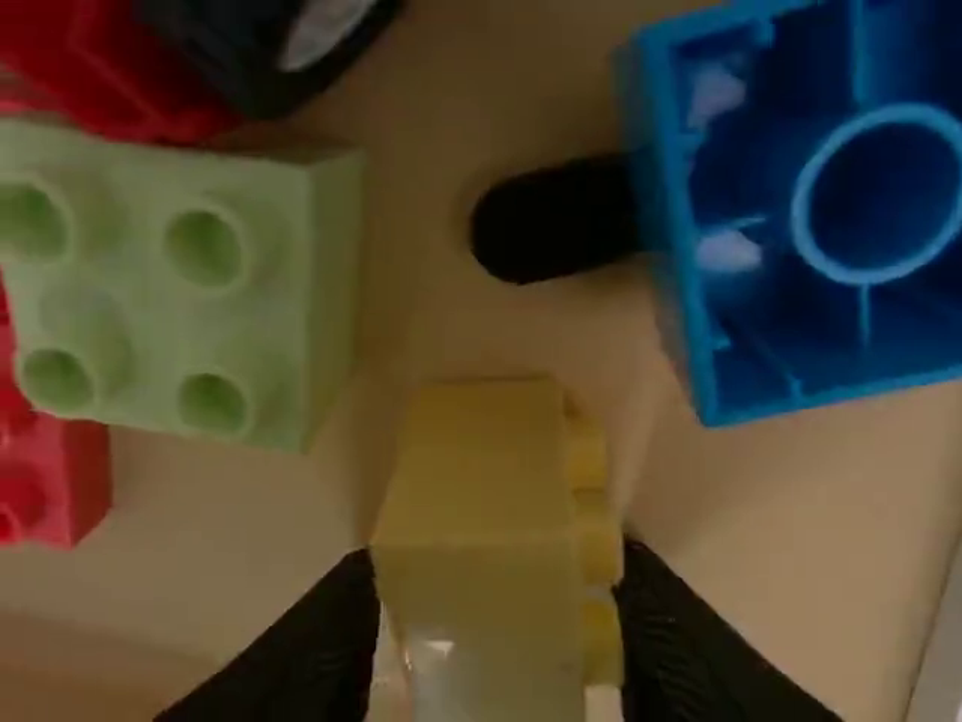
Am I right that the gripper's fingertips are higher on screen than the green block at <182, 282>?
no
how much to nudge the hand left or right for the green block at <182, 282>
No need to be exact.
left 3 cm
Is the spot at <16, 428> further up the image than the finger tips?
yes
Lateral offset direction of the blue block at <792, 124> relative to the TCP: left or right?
right
